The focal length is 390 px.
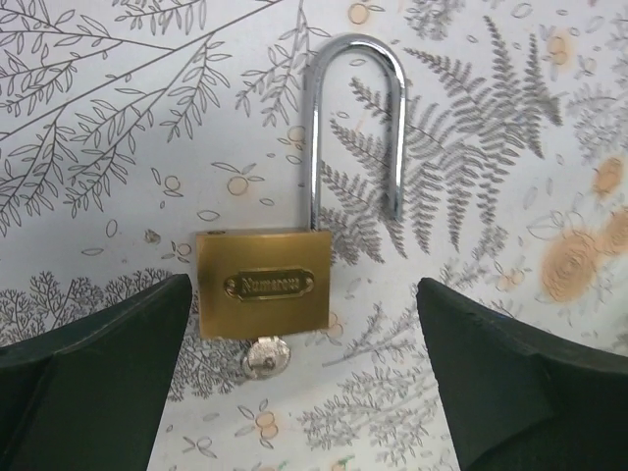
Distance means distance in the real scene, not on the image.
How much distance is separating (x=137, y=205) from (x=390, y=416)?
17.5 cm

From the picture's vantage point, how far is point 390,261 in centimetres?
19.3

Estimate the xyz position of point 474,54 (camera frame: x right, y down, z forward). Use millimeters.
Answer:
(79, -86, 178)

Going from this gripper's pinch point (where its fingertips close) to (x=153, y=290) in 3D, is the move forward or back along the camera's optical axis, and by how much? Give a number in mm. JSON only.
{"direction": "back", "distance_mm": 24}

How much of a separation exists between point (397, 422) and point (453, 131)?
163 millimetres

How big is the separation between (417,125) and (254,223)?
88mm

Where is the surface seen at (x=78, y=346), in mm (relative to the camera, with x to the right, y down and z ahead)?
(-48, 23, 80)

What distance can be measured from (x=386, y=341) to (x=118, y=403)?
0.466ft

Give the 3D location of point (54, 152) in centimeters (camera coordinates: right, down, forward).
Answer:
(-9.4, -3.2, 14.3)

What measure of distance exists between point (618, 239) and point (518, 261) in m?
0.07

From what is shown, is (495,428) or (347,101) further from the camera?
(347,101)

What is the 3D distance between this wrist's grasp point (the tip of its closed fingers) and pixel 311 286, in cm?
1.7

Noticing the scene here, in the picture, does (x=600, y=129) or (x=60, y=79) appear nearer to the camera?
(x=60, y=79)

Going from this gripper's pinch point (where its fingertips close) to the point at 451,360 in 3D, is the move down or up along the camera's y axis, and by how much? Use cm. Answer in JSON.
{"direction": "down", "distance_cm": 1.8}

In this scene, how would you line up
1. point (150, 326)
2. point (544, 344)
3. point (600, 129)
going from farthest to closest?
point (600, 129)
point (150, 326)
point (544, 344)

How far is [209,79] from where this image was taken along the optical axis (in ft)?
0.49

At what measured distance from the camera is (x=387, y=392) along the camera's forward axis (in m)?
0.21

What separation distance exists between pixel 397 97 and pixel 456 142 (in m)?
0.04

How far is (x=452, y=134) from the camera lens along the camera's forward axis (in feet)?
0.61

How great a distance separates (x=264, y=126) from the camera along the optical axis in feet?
0.53

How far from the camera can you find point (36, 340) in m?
0.09

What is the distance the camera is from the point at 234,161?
0.16 meters

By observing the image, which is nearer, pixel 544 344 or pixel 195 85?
pixel 544 344

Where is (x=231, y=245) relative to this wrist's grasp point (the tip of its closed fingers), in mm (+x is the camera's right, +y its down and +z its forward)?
(-29, -15, 5)

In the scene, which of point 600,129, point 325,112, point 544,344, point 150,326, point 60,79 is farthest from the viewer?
point 600,129

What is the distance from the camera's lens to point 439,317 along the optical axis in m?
0.12

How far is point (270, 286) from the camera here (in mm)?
161
